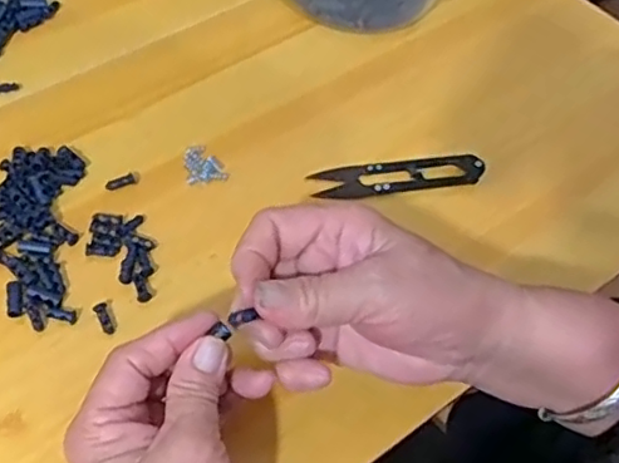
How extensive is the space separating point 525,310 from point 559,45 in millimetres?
295

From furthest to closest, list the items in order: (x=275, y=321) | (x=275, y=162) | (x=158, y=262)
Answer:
(x=275, y=162) → (x=158, y=262) → (x=275, y=321)

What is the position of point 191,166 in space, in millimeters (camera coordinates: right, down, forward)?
(-70, -37, 407)

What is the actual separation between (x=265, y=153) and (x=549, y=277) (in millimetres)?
170

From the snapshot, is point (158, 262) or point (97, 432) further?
point (158, 262)

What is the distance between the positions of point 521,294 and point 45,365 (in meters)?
0.213

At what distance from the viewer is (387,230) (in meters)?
0.300

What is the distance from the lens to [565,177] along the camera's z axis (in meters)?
0.467

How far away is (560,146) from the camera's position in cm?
48.6

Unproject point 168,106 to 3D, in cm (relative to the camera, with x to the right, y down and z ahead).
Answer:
(-8.8, -7.6, 43.1)

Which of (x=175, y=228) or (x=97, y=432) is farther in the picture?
(x=175, y=228)

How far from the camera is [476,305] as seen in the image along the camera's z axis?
0.953 feet

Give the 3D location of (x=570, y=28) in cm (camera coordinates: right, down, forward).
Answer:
(17.3, -13.8, 54.9)

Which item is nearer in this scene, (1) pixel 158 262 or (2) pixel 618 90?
(1) pixel 158 262

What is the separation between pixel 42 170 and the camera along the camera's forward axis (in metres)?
0.379

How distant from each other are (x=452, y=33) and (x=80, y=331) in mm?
337

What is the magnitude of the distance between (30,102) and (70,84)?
28mm

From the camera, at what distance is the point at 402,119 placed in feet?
1.562

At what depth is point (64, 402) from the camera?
1.029ft

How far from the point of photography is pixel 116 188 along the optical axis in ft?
1.277

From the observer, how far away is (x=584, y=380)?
305mm

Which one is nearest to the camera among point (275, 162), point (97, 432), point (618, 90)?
point (97, 432)

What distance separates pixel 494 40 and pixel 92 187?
0.990 ft
